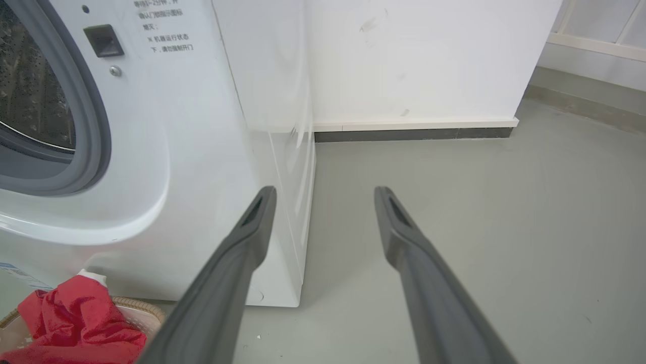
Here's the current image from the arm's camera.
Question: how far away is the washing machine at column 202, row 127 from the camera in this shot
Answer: 20.9 cm

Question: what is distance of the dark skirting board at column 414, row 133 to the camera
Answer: 85.6 cm

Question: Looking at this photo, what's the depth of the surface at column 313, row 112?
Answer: 84.4 cm

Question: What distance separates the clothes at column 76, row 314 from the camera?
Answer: 35.3 cm

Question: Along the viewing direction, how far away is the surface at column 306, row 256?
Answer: 57.2 cm

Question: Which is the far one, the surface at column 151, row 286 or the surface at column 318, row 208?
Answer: the surface at column 318, row 208

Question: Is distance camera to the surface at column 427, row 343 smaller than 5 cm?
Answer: no

